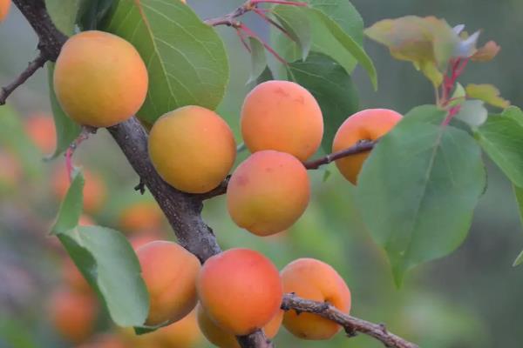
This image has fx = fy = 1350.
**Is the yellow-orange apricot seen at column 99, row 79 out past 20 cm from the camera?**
Yep

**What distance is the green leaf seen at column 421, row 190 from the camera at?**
About 56.6 cm from the camera.

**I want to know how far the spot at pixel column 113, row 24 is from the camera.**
It's 63.4 cm away.

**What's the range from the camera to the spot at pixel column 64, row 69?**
The camera is 58.7 cm from the spot at pixel column 64, row 69.

